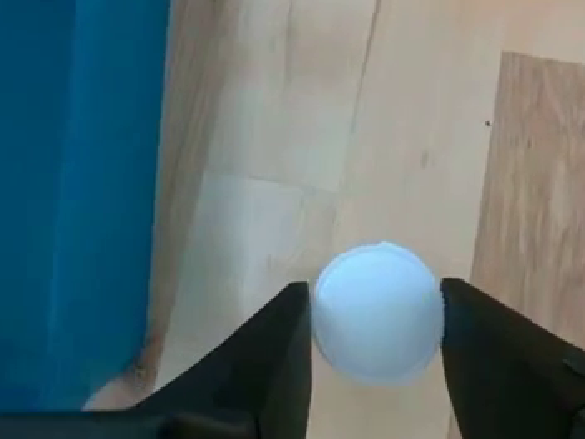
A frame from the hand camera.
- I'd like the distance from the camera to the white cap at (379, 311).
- 10.2 centimeters
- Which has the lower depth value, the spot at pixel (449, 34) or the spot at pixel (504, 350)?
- the spot at pixel (504, 350)
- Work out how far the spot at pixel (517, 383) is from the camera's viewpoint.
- 6.8 centimeters
